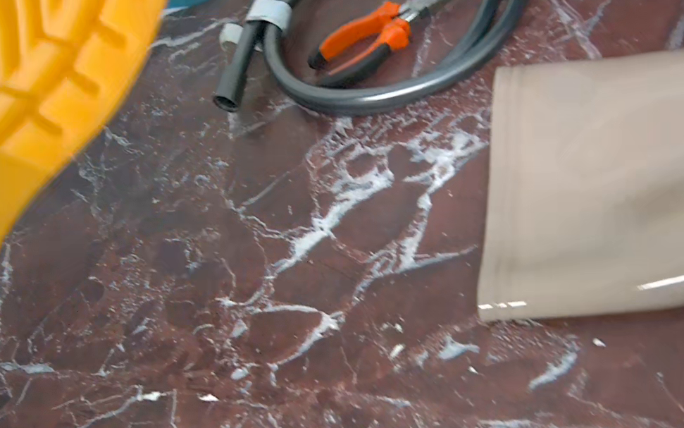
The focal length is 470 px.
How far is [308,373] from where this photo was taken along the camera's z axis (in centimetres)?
32.3

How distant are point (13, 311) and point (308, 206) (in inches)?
11.84

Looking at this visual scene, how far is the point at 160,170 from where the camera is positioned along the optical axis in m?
0.480

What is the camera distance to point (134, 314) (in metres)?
0.413

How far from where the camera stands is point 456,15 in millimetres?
411

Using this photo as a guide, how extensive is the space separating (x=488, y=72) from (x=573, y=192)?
130 millimetres

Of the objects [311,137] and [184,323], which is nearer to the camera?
[184,323]

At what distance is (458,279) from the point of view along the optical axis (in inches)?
12.06

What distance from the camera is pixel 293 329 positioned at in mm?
343

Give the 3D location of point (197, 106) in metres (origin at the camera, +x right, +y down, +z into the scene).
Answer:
(-0.135, -0.093, 0.499)

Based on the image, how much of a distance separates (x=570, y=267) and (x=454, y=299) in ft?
0.251

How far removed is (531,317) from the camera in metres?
0.262

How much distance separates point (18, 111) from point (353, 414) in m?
0.222

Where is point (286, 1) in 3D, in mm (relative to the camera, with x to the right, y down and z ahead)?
(-47, -183, 481)

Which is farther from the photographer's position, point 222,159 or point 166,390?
point 222,159

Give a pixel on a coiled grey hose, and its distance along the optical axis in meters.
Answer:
(480, 39), 0.377 meters

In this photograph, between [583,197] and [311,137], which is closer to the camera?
[583,197]

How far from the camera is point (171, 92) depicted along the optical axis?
0.527m
